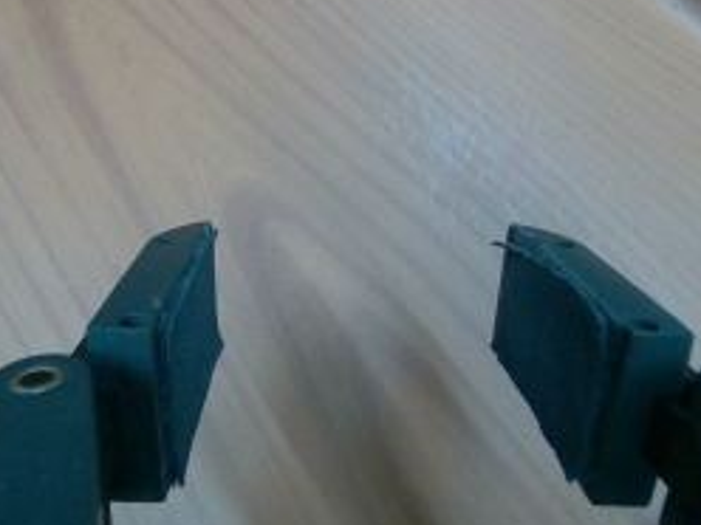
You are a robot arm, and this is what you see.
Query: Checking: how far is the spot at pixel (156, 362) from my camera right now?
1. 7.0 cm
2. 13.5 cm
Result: 1.
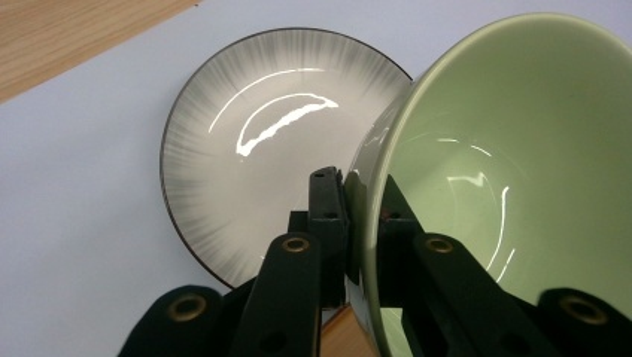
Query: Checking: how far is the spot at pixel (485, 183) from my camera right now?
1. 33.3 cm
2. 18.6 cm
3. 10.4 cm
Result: 2.
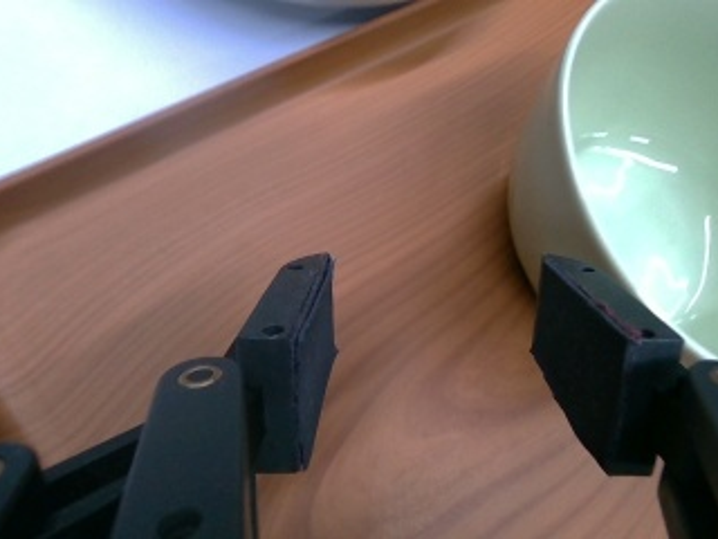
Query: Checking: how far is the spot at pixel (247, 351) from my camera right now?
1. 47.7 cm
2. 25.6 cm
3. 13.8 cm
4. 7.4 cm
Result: 4.
